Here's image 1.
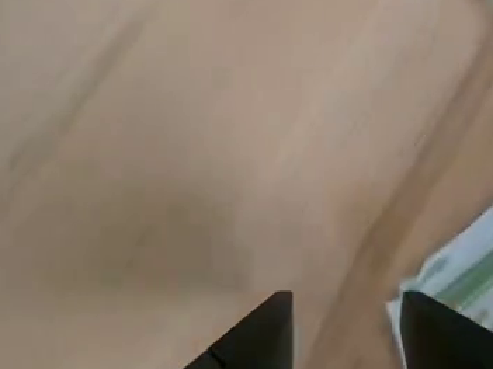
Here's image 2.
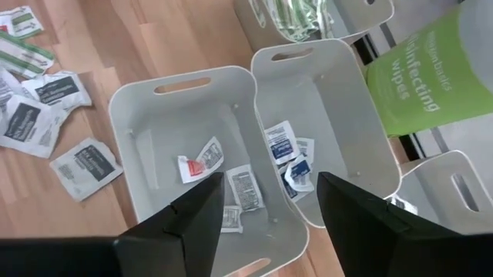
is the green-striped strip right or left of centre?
left
